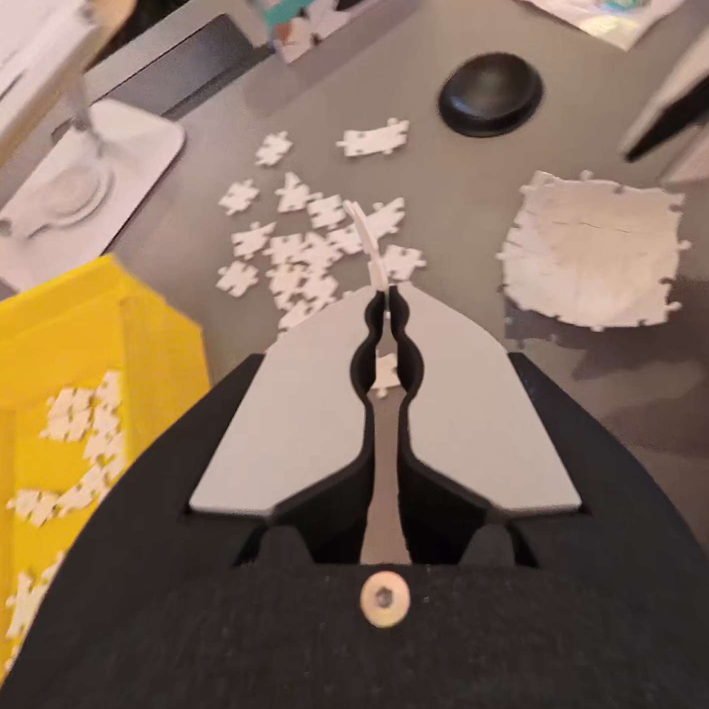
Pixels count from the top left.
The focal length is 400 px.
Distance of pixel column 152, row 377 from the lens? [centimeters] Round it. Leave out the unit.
26
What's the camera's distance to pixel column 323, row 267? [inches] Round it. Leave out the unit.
13
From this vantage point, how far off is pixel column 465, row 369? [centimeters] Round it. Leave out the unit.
9
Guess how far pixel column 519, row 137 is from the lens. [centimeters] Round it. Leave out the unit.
31
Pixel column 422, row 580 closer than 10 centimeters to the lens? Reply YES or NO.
YES
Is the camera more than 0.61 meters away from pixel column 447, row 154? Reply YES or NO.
NO
